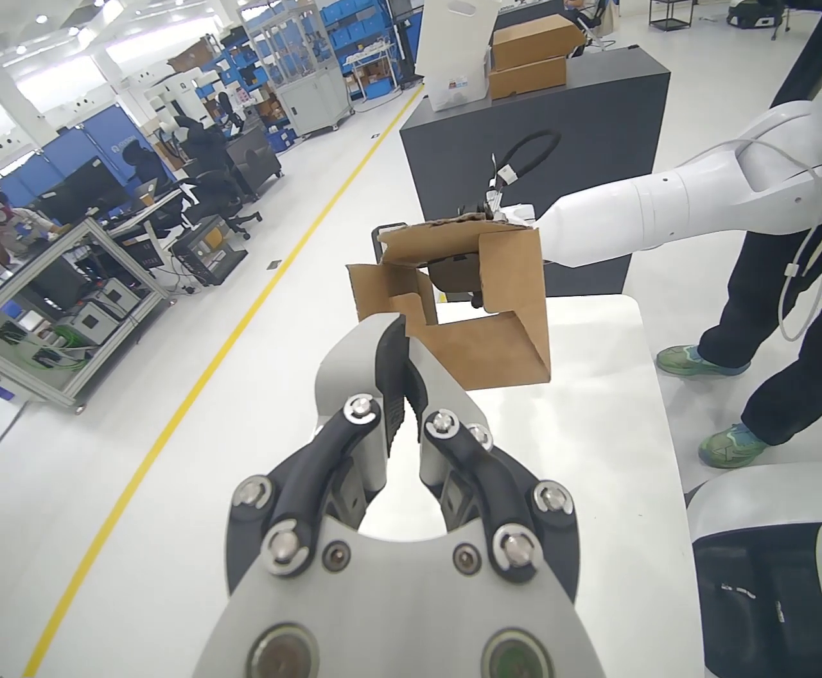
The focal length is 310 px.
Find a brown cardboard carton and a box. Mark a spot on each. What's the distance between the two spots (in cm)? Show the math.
Brown cardboard carton: pixel (552, 36), depth ≈ 73.4 cm
Box: pixel (546, 74), depth ≈ 79.5 cm
Gap across the image ≈ 6.0 cm
Depth gap = 79.5 - 73.4 = 6.1 cm
Distance = √(gap across the image² + depth gap²) = √(6.0² + 6.1²) = 8.6 cm
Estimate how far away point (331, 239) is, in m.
2.547
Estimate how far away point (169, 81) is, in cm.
315.2
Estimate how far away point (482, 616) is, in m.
0.055
